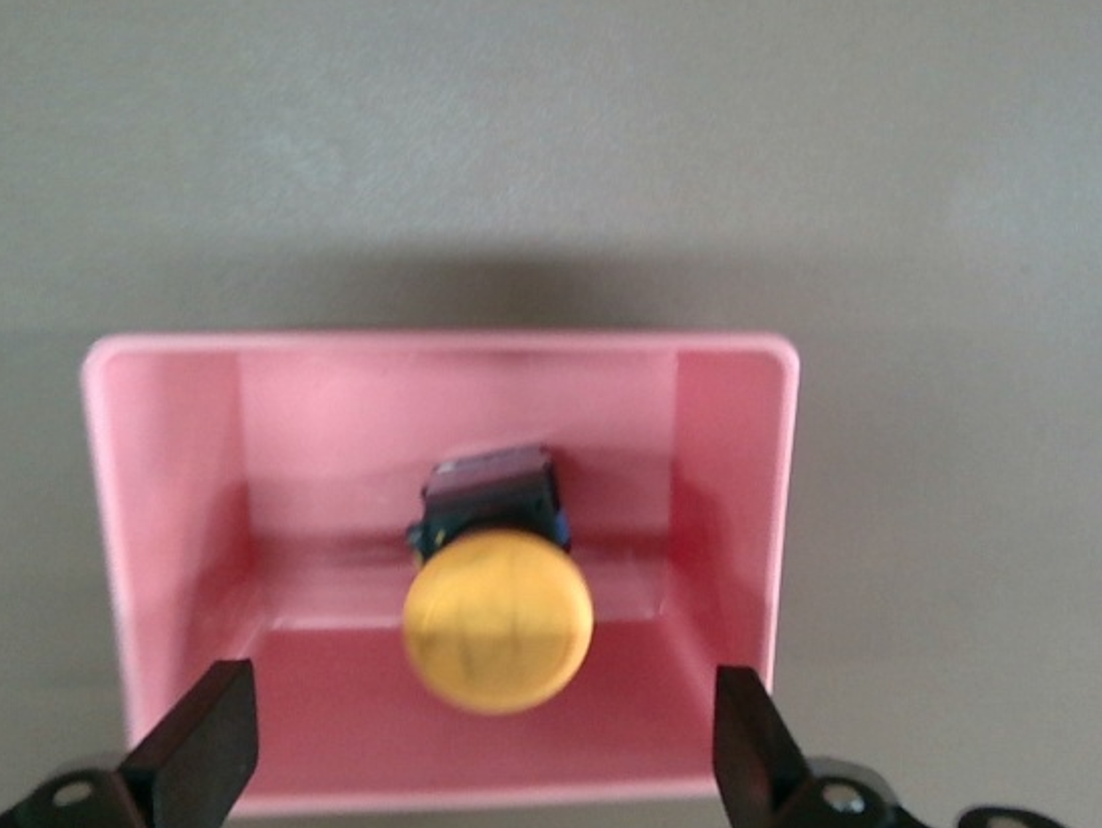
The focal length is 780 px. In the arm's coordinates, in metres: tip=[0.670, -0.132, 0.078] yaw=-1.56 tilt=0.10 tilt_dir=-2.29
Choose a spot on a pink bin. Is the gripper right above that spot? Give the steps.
Pink bin: pixel (263, 459)
Spot straight below the gripper: (492, 685)
Offset right in the picture ≈ -0.064 m
Offset up in the picture ≈ 0.032 m
Picture right, in the arm's axes = (cos(yaw), sin(yaw)) = (cos(-1.56), sin(-1.56)) = (0.011, -1.000)
Picture up, in the arm's axes = (-sin(yaw), cos(yaw)) = (1.000, 0.011)
Move = offset right × picture right + offset up × picture up = -0.064 × (0.011, -1.000) + 0.032 × (1.000, 0.011) = (0.031, 0.064) m
New position = tip + move = (0.670, -0.132) + (0.031, 0.064) = (0.701, -0.068) m
Distance to move = √(0.031² + 0.064²) = 0.071 m
Lined up (within 0.02 m)? 0.071 ≥ 0.02, so no
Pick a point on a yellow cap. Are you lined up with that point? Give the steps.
Yellow cap: pixel (495, 604)
Spot straight below the gripper: (492, 685)
Offset right in the picture ≈ 0.001 m
Offset up in the picture ≈ 0.021 m
Picture right, in the arm's axes = (cos(yaw), sin(yaw)) = (cos(-1.56), sin(-1.56)) = (0.011, -1.000)
Picture up, in the arm's axes = (-sin(yaw), cos(yaw)) = (1.000, 0.011)
Move = offset right × picture right + offset up × picture up = 0.001 × (0.011, -1.000) + 0.021 × (1.000, 0.011) = (0.021, -0.001) m
New position = tip + move = (0.670, -0.132) + (0.021, -0.001) = (0.691, -0.133) m
Distance to move = √(0.021² + (-0.001)²) = 0.021 m
Lined up (within 0.02 m)? 0.021 ≥ 0.02, so no
